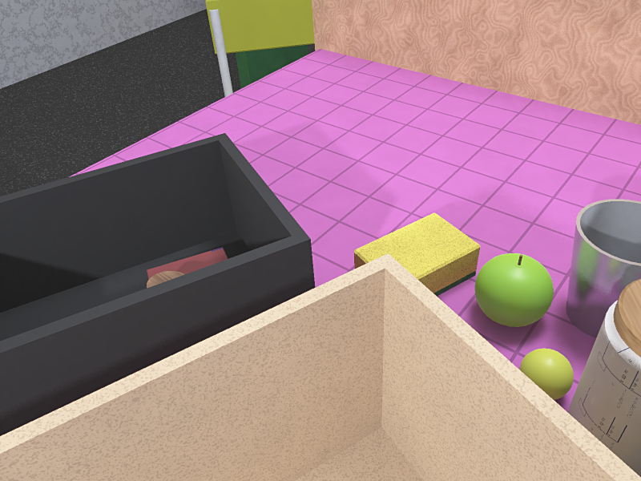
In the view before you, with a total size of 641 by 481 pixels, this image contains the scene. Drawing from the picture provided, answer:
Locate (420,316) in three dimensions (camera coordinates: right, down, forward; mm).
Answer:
(55, 42, 301)

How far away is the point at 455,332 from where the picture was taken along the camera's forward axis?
0.904 ft

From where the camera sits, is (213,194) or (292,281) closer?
(292,281)

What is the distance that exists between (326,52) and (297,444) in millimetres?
833

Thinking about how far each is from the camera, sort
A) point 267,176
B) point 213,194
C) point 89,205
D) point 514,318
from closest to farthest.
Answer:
point 514,318, point 89,205, point 213,194, point 267,176

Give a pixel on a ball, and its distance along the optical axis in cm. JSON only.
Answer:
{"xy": [549, 371], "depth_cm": 41.2}

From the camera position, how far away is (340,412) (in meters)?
0.376

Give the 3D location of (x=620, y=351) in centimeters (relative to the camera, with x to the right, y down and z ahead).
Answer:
(18.2, 6.7, 33.1)

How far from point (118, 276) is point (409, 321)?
1.217 ft

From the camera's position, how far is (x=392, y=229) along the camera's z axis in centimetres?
61.3

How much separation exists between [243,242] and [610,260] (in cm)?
36.1

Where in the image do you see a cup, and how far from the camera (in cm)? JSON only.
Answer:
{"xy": [598, 267], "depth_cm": 42.8}

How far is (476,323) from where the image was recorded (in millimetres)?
500

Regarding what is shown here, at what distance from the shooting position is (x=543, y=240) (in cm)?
58.3

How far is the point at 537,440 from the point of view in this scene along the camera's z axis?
249 mm

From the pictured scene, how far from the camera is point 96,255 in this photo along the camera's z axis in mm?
558

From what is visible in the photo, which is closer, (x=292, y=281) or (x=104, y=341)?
(x=104, y=341)

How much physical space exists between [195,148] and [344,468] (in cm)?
32.8

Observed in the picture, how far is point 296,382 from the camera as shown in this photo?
1.080 feet
